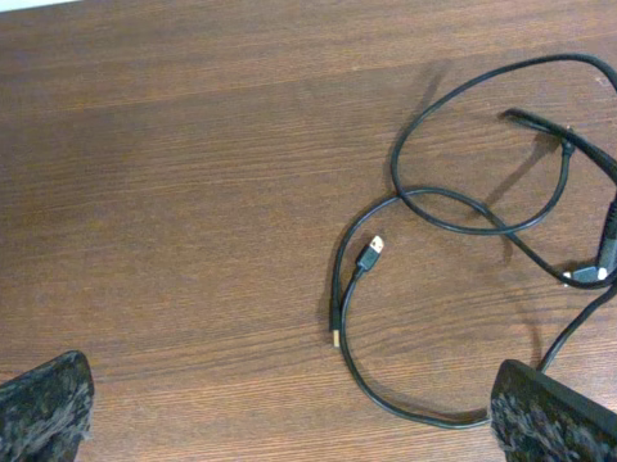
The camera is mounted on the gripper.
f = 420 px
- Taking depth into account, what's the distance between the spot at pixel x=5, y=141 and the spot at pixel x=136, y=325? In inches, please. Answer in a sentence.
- The distance of the spot at pixel x=5, y=141 from the spot at pixel x=136, y=325 is about 9.7 inches.
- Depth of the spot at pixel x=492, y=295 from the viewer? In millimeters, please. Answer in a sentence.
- The range from the camera to the spot at pixel x=492, y=295 is 355 millimeters.
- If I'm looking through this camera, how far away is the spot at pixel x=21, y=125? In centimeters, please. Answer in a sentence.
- From the viewpoint of this photo, the spot at pixel x=21, y=125 is 42.6 centimeters away.
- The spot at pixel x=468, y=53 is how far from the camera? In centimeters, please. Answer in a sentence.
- Looking through the camera, the spot at pixel x=468, y=53 is about 42.7 centimeters away.
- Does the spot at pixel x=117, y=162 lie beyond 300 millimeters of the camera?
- Yes.
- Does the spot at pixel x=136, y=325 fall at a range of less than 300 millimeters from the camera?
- No.
